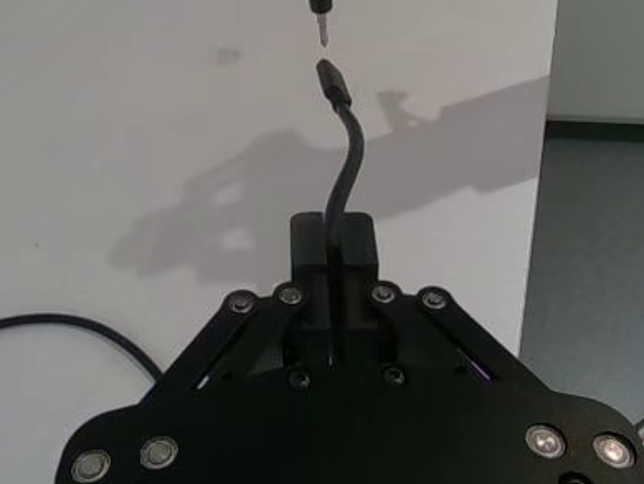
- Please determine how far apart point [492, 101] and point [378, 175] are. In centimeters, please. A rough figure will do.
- Estimated: 8 centimeters.
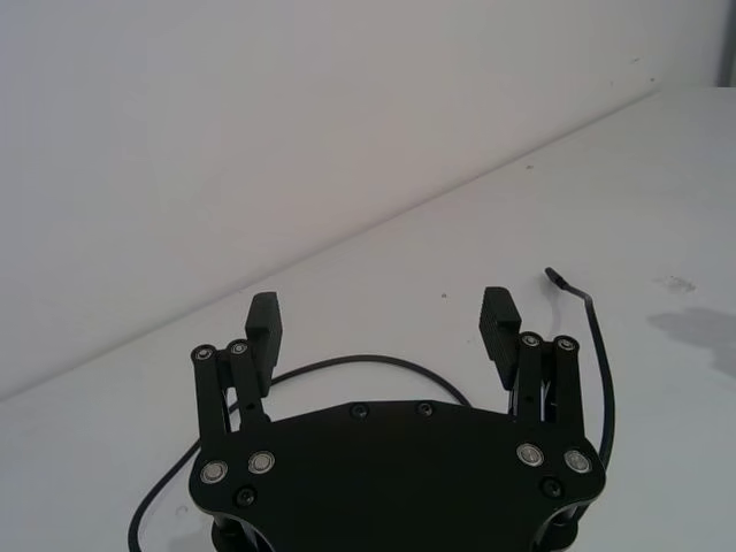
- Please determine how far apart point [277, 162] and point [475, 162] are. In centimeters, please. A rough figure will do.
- Estimated: 26 centimeters.
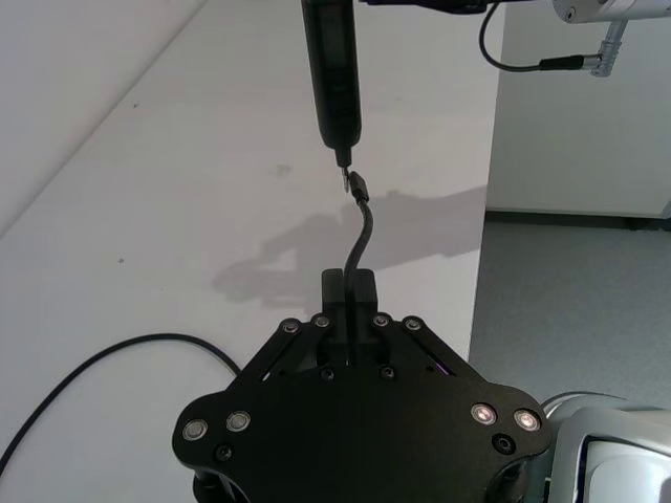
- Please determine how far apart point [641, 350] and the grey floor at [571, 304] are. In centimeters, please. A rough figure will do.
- Estimated: 19 centimeters.
